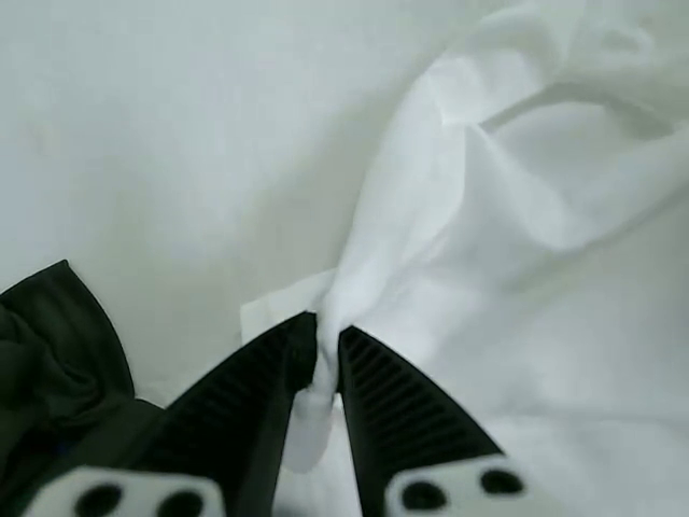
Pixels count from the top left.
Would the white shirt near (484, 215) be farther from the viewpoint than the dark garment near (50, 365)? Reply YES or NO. NO
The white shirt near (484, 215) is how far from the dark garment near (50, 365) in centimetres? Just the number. 21.1
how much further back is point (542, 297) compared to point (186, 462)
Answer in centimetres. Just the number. 10.0
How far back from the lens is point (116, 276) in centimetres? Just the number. 24.6
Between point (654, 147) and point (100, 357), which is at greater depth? point (100, 357)
